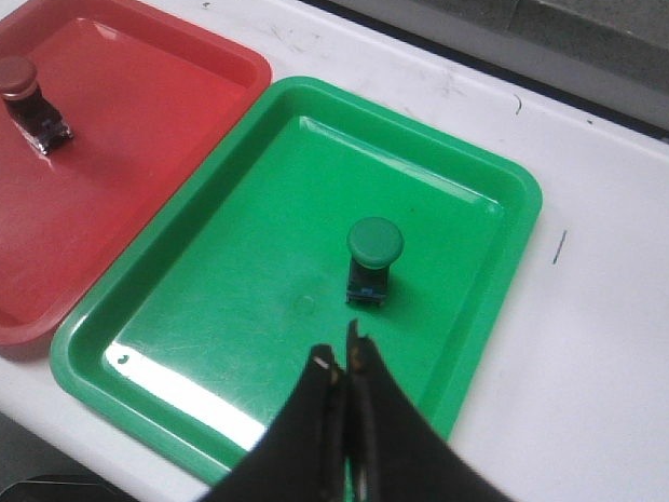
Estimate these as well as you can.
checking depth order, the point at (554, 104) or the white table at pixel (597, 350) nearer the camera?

the white table at pixel (597, 350)

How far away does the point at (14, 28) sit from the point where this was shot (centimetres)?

50.3 cm

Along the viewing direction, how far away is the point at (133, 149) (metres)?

0.469 m

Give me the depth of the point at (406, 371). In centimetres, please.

38.6 cm

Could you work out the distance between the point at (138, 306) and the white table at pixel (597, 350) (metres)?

0.345 m

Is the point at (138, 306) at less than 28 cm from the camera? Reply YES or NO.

NO

